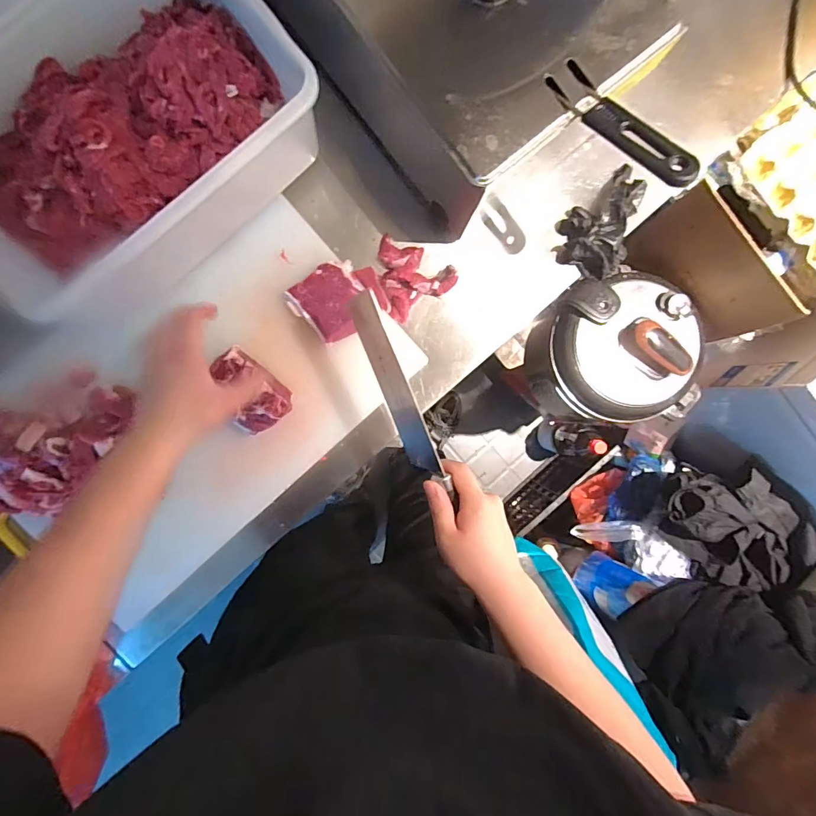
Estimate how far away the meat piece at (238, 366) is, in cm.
51.5
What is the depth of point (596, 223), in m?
0.575
